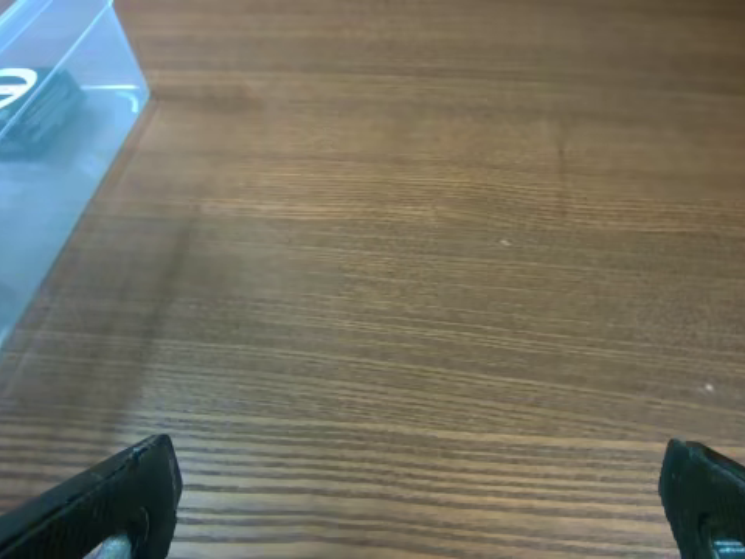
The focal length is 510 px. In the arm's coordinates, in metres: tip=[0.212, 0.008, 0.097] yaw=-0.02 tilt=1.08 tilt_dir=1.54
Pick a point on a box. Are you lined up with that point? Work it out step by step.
Box: at (42, 79)
Spot straight below the gripper: (430, 557)
Offset right in the image ≈ -0.198 m
Offset up in the image ≈ 0.202 m
Image right, in the arm's axes = (cos(yaw), sin(yaw)) = (cos(-0.02), sin(-0.02)) = (1.000, -0.020)
Image up, in the arm's axes = (-sin(yaw), cos(yaw)) = (0.020, 1.000)
Move = offset right · image right + offset up · image up = -0.198 · (1.000, -0.020) + 0.202 · (0.020, 1.000) = (-0.194, 0.206) m
Target = tip + move = (0.212, 0.008) + (-0.194, 0.206) = (0.018, 0.214) m
Distance to move = √((-0.194)² + 0.206²) = 0.283 m
Lined up (within 0.02 m)? 0.283 ≥ 0.02, so no
